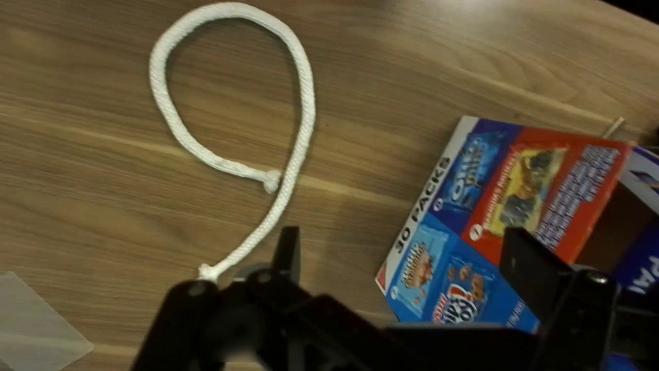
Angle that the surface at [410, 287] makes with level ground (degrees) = 88
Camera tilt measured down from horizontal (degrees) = 71
